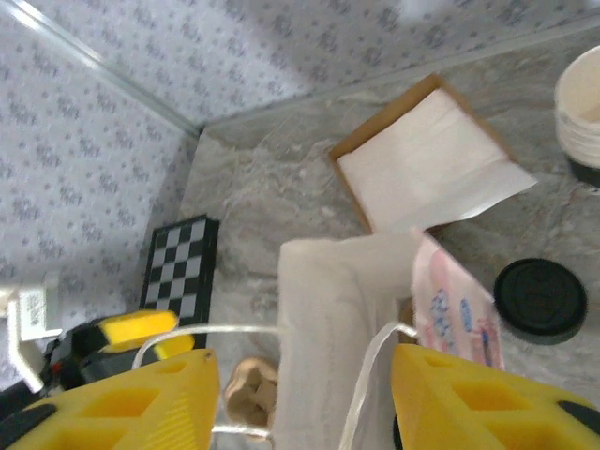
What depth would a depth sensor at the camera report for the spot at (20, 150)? 27.4 in.
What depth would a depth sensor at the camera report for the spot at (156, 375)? 3.0 in.
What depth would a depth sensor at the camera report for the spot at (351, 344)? 14.1 in.
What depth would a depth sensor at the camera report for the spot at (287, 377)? 10.7 in.
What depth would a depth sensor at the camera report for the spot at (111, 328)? 12.4 in.
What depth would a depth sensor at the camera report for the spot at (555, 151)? 19.1 in.
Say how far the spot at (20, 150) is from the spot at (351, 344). 28.6 in.
